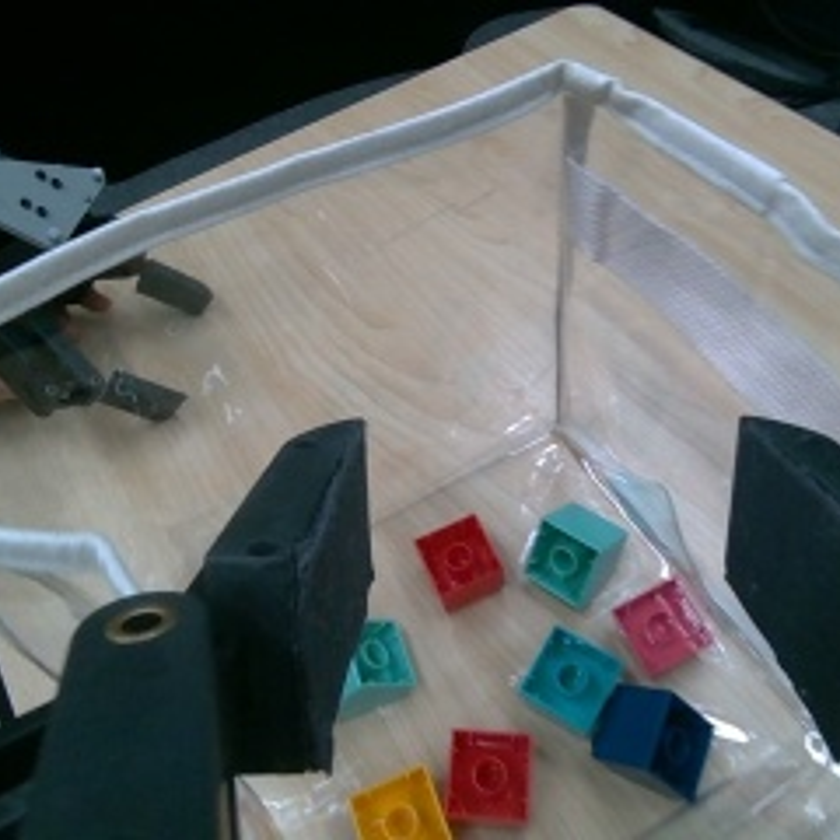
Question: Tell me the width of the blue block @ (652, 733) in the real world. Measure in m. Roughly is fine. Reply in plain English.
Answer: The blue block @ (652, 733) measures 0.04 meters across.

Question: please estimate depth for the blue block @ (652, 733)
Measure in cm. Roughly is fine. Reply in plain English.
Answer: Seen from the camera, the blue block @ (652, 733) lies at a depth of 28 centimeters.

